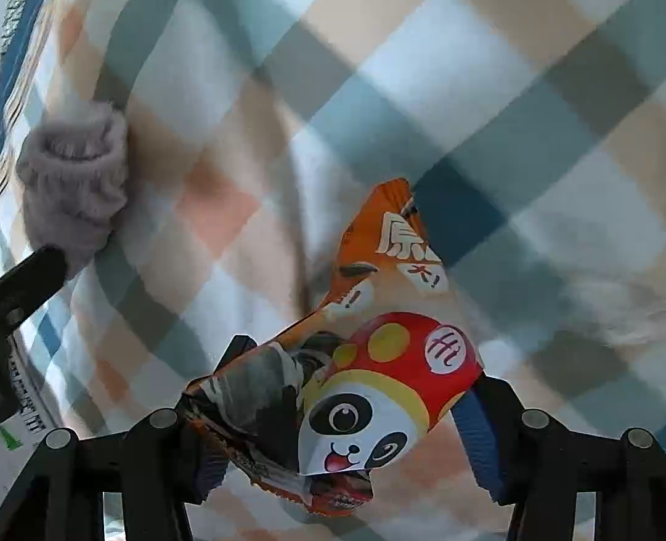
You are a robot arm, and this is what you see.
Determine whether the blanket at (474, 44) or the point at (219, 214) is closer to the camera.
blanket at (474, 44)
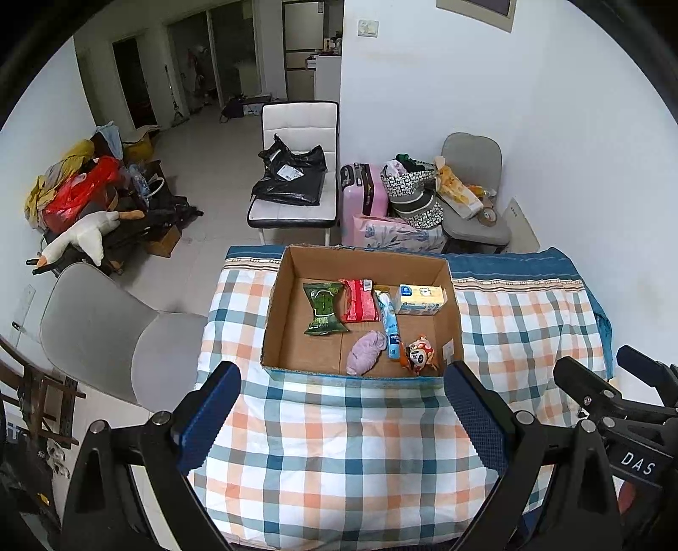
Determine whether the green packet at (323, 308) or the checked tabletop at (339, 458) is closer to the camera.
checked tabletop
